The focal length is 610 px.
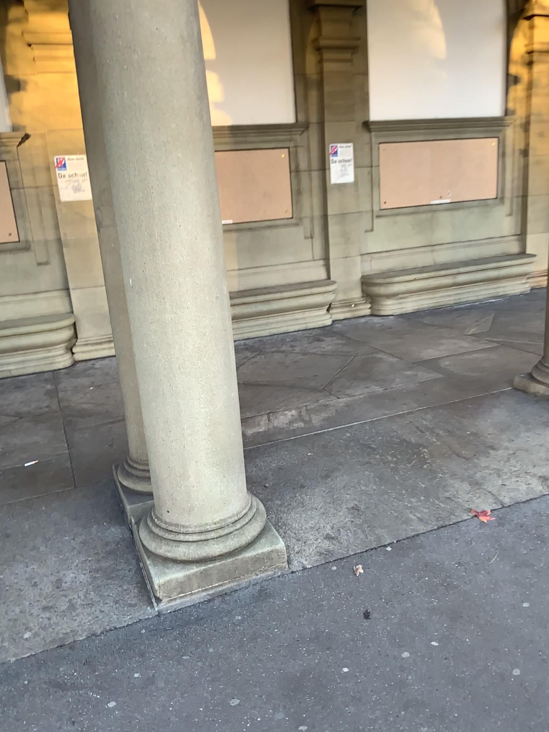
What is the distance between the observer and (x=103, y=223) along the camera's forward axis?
8.22 ft

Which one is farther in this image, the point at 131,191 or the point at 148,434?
the point at 148,434

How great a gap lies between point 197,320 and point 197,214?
396mm

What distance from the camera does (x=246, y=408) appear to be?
446cm

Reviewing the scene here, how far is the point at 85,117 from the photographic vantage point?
2.28 m

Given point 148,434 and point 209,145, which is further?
point 148,434

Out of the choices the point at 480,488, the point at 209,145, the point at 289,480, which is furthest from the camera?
the point at 289,480

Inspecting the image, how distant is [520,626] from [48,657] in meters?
1.71

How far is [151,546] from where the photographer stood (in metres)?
2.54

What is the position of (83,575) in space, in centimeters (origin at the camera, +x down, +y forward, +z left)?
(95, 265, 83)

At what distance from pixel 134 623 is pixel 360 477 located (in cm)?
148

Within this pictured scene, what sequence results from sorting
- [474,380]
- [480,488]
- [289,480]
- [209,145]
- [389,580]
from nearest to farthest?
[209,145]
[389,580]
[480,488]
[289,480]
[474,380]

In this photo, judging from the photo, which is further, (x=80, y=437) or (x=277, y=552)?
(x=80, y=437)

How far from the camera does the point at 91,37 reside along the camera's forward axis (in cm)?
214

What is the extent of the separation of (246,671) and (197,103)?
200cm

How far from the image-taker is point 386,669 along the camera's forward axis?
2.05m

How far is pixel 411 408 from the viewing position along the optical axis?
4250mm

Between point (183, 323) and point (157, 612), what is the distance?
1.14 meters

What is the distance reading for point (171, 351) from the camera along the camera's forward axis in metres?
2.34

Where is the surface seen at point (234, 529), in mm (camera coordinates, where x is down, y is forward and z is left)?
(727, 2576, 165)

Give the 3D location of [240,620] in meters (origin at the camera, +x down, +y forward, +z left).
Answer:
(1.00, 2.31, 0.13)

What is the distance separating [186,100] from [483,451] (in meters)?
2.55

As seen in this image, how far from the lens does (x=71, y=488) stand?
344 centimetres
